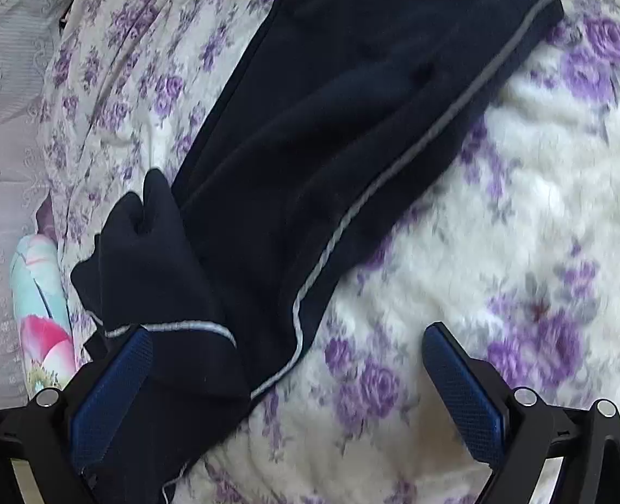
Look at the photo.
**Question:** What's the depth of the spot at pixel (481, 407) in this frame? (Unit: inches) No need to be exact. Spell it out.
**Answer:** Three inches.

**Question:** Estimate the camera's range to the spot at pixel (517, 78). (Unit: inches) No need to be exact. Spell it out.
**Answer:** Three inches.

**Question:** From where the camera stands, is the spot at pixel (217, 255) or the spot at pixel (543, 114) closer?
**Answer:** The spot at pixel (543, 114).

